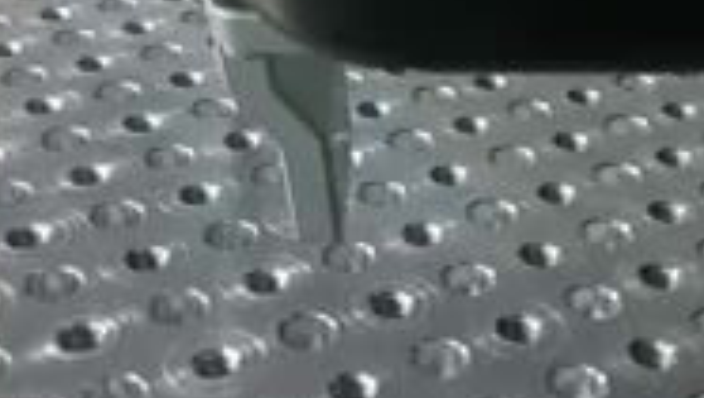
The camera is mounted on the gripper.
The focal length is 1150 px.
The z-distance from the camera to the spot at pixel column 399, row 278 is 0.183 meters.
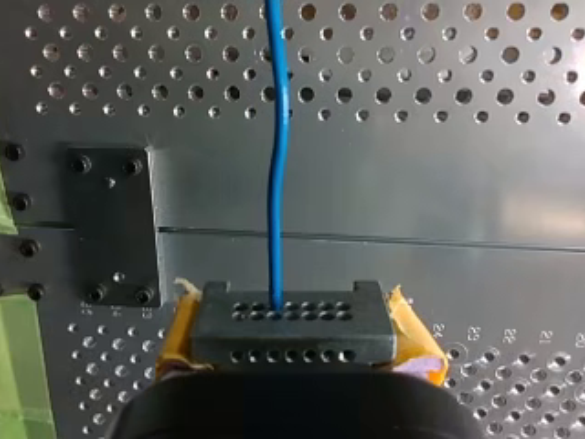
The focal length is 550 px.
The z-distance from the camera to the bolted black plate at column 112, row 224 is 0.325 meters.
